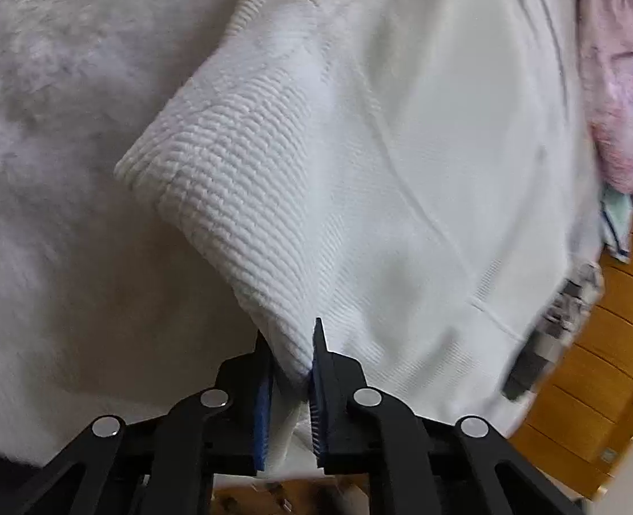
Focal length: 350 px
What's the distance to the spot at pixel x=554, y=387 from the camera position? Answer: About 110.2 centimeters.
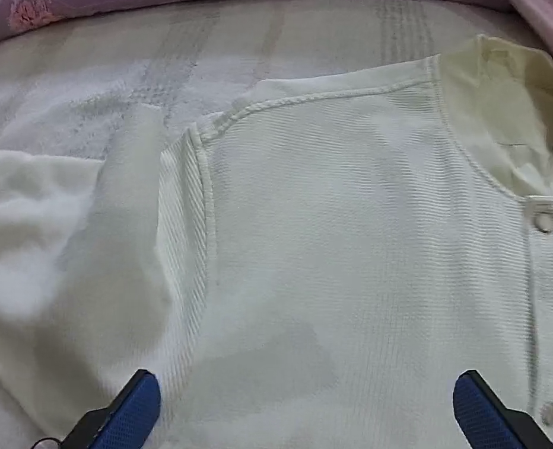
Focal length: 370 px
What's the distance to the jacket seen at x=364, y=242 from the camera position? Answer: About 25.0 centimeters.
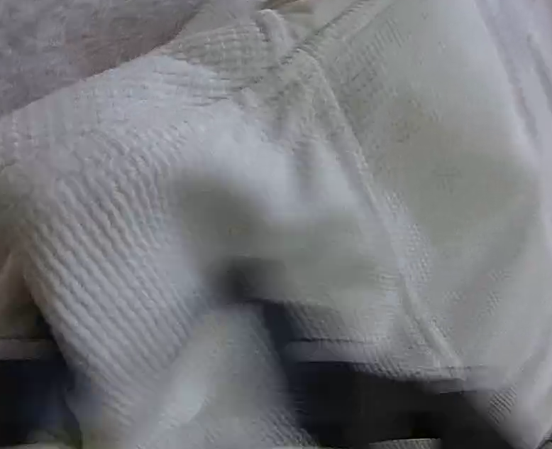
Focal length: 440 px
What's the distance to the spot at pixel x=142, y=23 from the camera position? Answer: About 13.4 centimeters.
